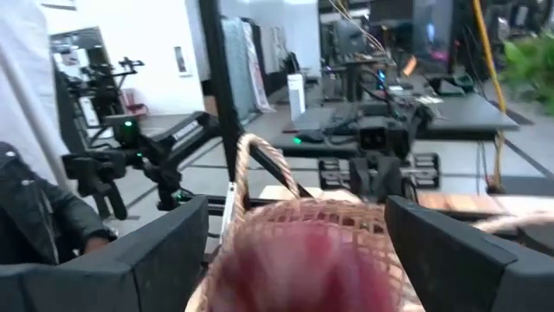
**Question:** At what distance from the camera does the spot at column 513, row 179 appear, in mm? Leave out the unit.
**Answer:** 2295

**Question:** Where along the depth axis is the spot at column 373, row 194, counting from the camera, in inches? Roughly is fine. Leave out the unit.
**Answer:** 16

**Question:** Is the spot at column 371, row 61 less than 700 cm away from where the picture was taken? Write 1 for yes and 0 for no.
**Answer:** 1

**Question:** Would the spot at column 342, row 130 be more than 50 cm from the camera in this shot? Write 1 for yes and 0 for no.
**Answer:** 1

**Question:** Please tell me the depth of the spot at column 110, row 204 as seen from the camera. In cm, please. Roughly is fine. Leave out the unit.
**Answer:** 69

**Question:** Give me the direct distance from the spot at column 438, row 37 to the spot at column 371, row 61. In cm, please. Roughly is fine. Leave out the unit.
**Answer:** 303

